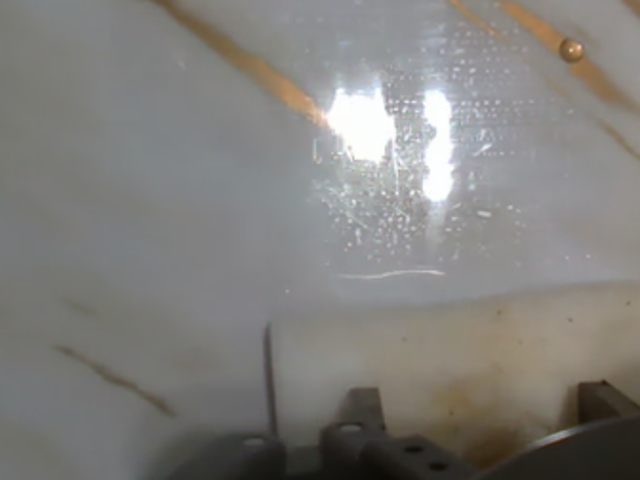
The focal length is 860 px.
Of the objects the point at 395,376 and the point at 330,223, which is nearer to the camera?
the point at 395,376

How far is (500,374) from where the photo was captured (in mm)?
219

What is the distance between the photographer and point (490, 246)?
0.245m

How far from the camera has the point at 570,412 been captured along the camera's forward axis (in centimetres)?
22.0

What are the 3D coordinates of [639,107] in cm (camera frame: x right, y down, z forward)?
(9.2, -3.8, 24.7)

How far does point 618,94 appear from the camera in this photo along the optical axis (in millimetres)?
247

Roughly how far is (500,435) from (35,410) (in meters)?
0.126

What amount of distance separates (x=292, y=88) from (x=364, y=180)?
34mm

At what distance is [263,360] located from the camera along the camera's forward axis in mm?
243

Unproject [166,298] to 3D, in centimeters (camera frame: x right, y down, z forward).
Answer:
(-4.3, 1.6, 24.4)

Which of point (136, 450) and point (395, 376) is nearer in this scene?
point (395, 376)

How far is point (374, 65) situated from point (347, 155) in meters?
0.027

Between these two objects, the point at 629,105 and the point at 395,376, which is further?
the point at 629,105

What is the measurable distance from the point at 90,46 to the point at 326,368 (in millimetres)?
114

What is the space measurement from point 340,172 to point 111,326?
0.077 meters

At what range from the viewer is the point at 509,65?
9.76 inches

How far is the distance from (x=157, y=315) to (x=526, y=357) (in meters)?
0.101

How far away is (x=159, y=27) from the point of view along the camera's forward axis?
24.9cm

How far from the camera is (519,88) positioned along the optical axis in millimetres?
247

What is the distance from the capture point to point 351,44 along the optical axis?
0.248 meters

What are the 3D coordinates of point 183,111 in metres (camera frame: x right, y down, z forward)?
(-0.039, -0.037, 0.247)
